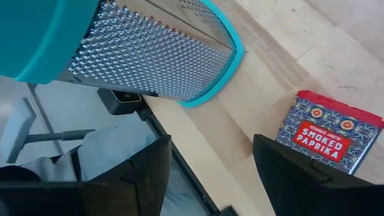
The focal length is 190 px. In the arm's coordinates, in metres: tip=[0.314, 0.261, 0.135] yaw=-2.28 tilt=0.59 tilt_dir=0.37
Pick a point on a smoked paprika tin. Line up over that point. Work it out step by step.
Smoked paprika tin: at (332, 134)
Spot straight below the gripper: (261, 116)
Gap right in the picture: about 0.064 m
Gap up in the picture: about -0.006 m
Picture right, in the arm's axes = (cos(yaw), sin(yaw)) = (cos(-2.28), sin(-2.28)) = (-0.651, -0.759)
Picture up, in the arm's axes = (-sin(yaw), cos(yaw)) = (0.759, -0.651)
Move = gap right * picture right + gap up * picture up = 0.064 * (-0.651, -0.759) + (-0.006) * (0.759, -0.651) = (-0.046, -0.045) m
Goal = tip + move = (0.314, 0.261) + (-0.046, -0.045) = (0.268, 0.216) m
Distance to move = sqrt((-0.046)^2 + (-0.045)^2) = 0.064 m
Already lined up (within 0.02 m)? 0.064 >= 0.02, so no
